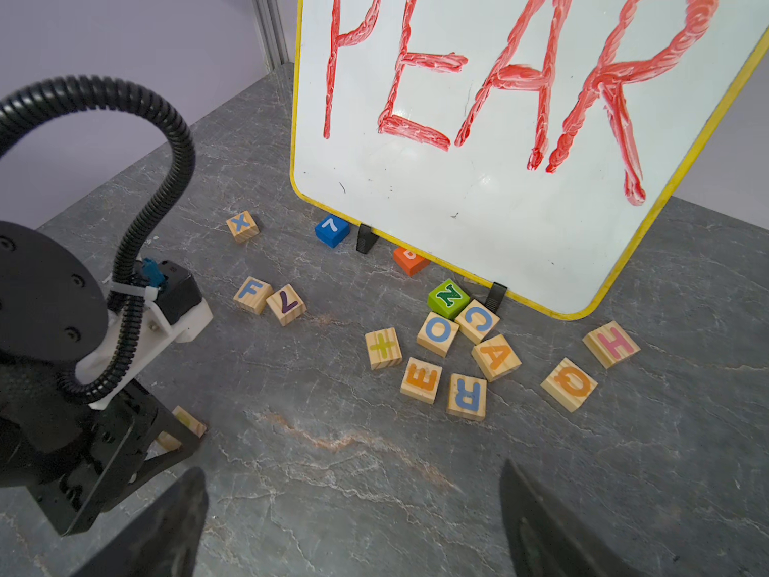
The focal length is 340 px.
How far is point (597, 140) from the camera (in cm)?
25.0
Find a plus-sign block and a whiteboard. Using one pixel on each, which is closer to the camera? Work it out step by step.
Plus-sign block: pixel (385, 352), depth ≈ 31.6 cm
Whiteboard: pixel (650, 61), depth ≈ 22.0 cm
Compare the depths: 22.0 < 31.6
Closer to the camera: whiteboard
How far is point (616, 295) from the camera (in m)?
0.34
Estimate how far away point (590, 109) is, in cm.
24.6
